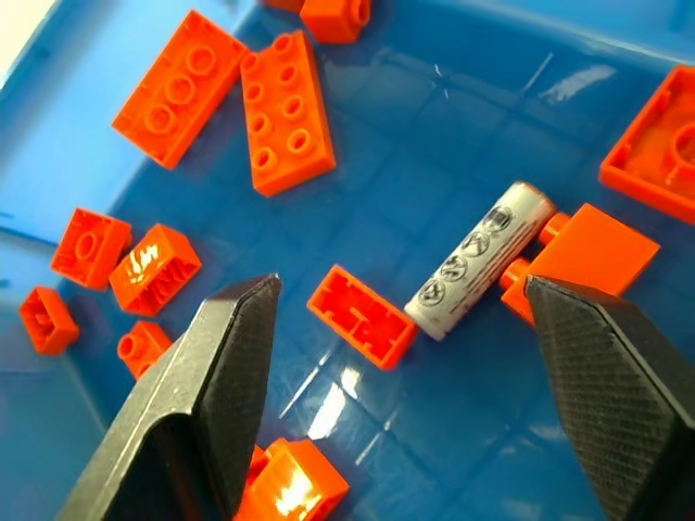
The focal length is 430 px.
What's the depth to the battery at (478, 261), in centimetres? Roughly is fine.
Roughly 12 cm.
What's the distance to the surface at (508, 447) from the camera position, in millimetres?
Its depth is about 115 mm.
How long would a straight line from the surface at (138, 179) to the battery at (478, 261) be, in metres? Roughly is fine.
Approximately 0.16 m.
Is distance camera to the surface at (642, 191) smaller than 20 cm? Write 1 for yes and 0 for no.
1
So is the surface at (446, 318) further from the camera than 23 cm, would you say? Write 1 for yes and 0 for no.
0
